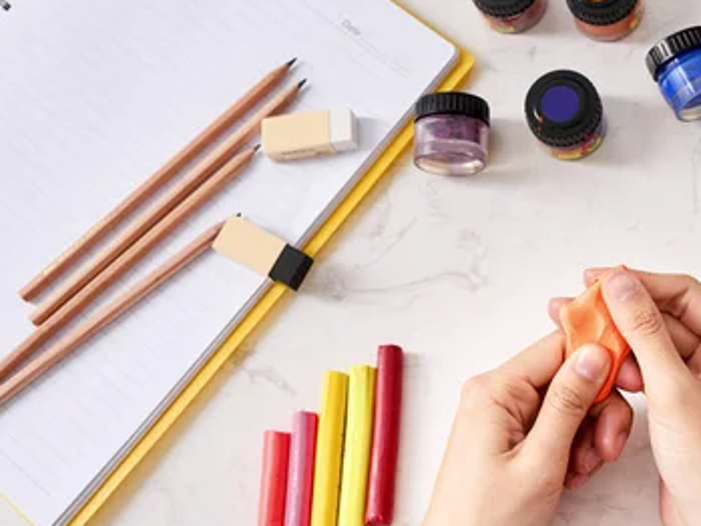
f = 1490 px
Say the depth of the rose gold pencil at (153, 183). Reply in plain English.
From where the picture was taken, the rose gold pencil at (153, 183) is about 0.824 m away.

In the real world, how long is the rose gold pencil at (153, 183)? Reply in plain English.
In real life, the rose gold pencil at (153, 183) is about 0.201 m long.

